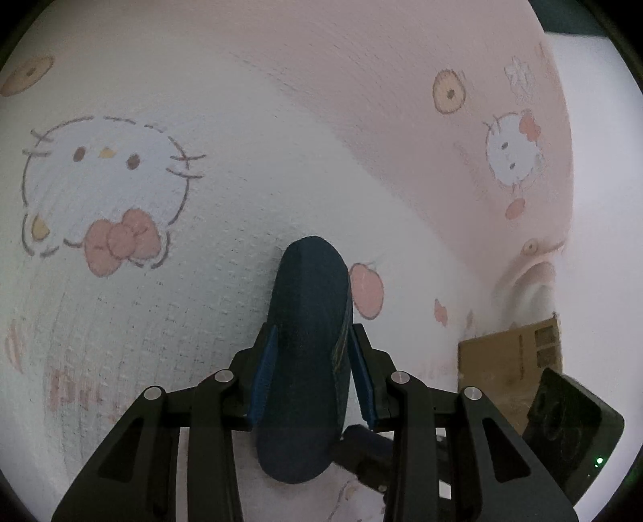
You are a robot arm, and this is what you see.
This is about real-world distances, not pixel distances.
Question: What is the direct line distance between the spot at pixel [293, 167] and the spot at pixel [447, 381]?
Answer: My estimate is 36.1cm.

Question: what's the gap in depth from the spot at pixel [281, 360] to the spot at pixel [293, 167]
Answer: 8.0cm farther.

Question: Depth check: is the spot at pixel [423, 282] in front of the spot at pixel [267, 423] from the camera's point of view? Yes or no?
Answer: No

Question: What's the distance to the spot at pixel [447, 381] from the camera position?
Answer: The depth is 31.6cm.

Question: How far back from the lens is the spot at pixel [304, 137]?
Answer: Roughly 22.1cm.

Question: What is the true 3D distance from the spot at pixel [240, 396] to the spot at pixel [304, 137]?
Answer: ~23.0cm

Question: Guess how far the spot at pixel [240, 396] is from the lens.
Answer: Somewhere near 7.2cm.

